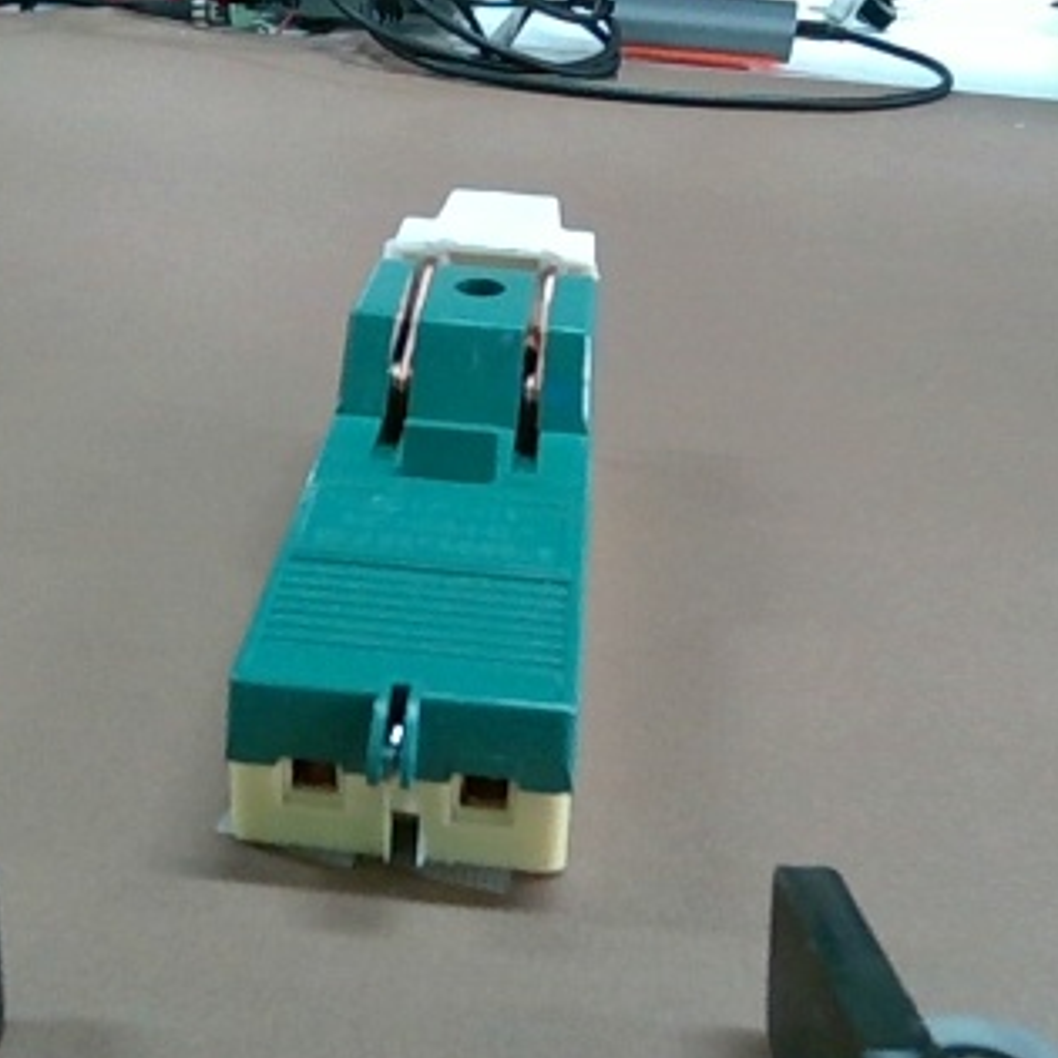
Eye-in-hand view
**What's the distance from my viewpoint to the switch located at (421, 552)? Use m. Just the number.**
0.184

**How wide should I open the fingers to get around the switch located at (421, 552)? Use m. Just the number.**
0.043

